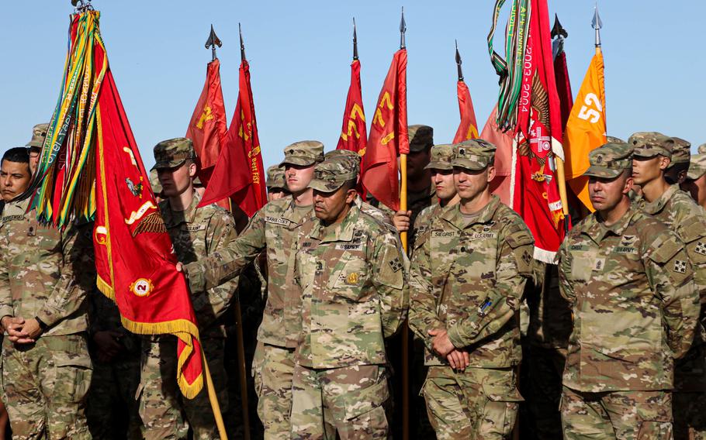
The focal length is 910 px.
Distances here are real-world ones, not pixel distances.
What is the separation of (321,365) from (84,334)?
8.55ft

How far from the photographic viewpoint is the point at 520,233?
22.5ft

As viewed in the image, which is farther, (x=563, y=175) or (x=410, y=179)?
(x=410, y=179)

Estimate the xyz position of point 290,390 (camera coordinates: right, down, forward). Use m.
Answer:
(-0.50, 1.38, 7.32)

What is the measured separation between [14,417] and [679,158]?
21.0 ft

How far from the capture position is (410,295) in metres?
7.15

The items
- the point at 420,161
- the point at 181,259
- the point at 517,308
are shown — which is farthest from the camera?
the point at 420,161

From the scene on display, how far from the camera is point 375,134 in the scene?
9133 mm

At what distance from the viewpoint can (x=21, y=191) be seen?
8344 millimetres

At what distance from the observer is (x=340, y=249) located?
6.75m

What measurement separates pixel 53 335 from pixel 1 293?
703 millimetres

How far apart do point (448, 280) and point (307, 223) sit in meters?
1.19

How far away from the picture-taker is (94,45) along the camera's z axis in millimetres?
7156

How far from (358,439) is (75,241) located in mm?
3166

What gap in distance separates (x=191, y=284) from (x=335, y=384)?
149cm

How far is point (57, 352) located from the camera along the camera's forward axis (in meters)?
7.84

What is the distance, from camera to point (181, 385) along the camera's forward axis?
6938 mm

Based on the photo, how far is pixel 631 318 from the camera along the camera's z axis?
20.4ft

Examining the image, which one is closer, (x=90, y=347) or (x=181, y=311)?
(x=181, y=311)

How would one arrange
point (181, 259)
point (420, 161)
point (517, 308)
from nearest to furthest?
point (517, 308), point (181, 259), point (420, 161)

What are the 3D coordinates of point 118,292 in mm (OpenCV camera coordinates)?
(-1824, 564, 7047)

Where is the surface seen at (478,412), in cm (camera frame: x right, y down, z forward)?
(95, 146, 684)

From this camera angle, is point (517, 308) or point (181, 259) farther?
point (181, 259)
